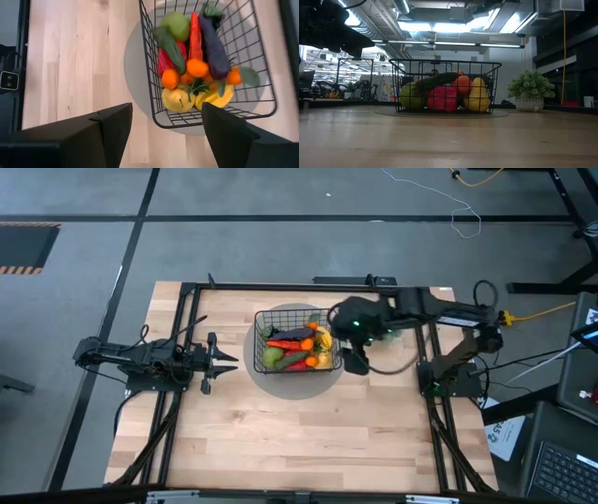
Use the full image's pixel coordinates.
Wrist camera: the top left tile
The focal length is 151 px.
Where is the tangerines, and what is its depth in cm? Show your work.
Location: (197, 67)
Edges: (186, 68), (208, 68)
Apparent size = 208 - 186 = 22 px
Real size ~ 4.1 cm
Distance from the camera = focal length * real size / apparent size = 151 * 4.1 / 22 = 28.1 cm
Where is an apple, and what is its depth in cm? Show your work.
Location: (176, 25)
Edges: (163, 18), (189, 33)
Apparent size = sqrt((189 - 163)**2 + (33 - 18)**2) = 30 px
Real size ~ 7.0 cm
Distance from the camera = focal length * real size / apparent size = 151 * 7.0 / 30 = 35.2 cm
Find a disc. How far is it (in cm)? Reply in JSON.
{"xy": [134, 60], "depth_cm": 40.9}
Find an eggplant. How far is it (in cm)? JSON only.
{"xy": [214, 44], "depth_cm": 29.0}
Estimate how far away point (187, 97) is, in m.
0.316
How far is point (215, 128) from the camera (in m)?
0.084
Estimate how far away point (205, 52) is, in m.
0.307
